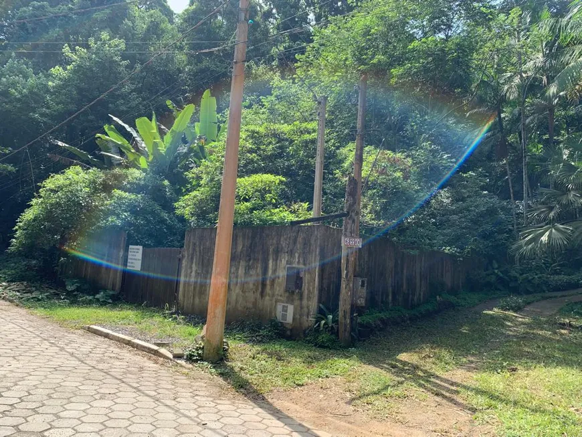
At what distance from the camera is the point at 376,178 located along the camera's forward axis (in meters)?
12.6

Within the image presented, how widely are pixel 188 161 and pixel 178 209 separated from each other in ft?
11.8

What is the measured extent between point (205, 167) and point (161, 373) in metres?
8.54

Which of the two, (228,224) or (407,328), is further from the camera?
(407,328)

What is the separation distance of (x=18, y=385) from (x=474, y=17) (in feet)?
52.0

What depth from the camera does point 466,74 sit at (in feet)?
48.2

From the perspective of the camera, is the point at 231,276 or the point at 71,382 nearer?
the point at 71,382

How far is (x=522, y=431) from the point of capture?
14.0 ft

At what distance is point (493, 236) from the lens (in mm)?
17172

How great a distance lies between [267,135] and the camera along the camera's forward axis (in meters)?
15.2

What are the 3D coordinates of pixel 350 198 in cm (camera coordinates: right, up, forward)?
(116, 39, 838)

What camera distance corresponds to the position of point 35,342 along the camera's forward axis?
23.6 ft

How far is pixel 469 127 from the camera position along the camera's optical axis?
18672mm

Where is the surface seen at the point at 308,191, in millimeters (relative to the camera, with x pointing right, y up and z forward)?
(587, 921, 14758)

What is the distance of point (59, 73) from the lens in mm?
21391

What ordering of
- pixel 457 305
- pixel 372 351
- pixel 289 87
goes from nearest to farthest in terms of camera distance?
pixel 372 351 → pixel 457 305 → pixel 289 87

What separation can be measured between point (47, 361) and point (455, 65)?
13.9 m

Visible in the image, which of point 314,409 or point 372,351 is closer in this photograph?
point 314,409

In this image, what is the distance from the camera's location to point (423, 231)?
40.3 feet

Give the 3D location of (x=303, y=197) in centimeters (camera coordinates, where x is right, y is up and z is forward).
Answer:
(42, 71, 1467)

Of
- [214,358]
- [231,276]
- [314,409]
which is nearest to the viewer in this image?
[314,409]

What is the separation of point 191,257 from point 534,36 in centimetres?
1504

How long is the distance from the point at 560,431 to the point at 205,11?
1100 inches
